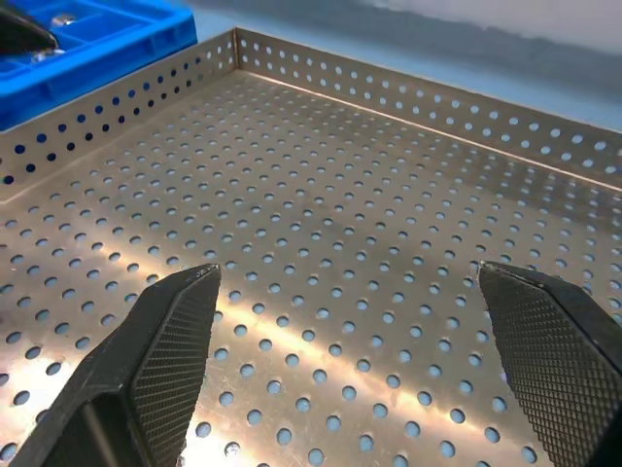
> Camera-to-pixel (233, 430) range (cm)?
About 18.0 cm
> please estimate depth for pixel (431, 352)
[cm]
About 21.4 cm
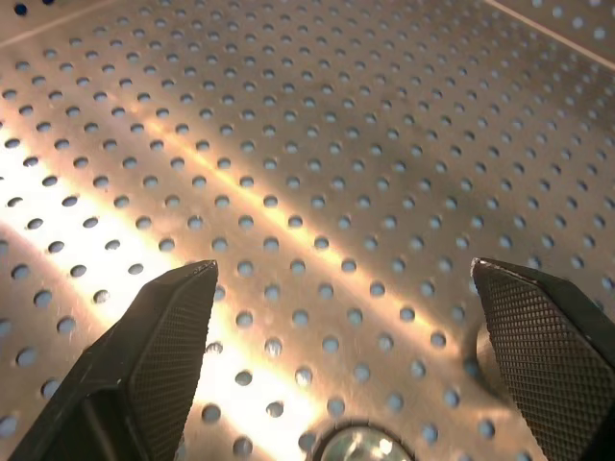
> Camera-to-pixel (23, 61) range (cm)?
About 22.1 cm
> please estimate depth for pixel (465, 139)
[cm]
About 23.2 cm
